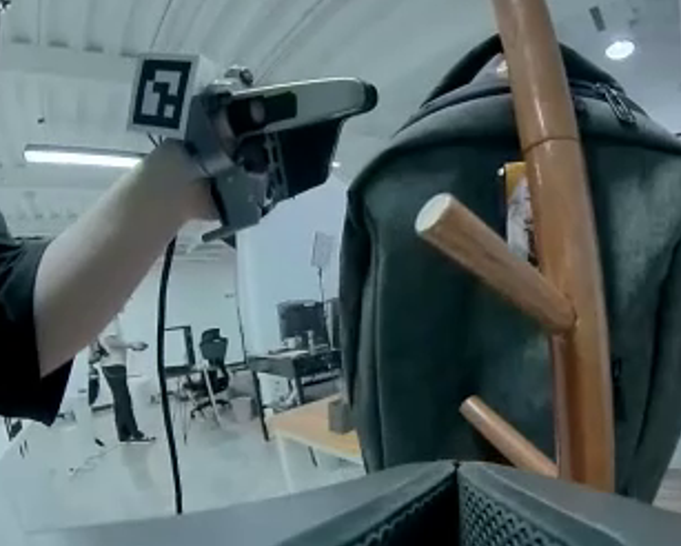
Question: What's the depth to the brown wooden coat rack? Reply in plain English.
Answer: Estimated at 14.2 centimetres.

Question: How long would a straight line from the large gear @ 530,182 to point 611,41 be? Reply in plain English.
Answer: The camera can't see the large gear from here.

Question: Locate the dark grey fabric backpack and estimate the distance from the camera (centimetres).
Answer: 411,302, 22.1 centimetres

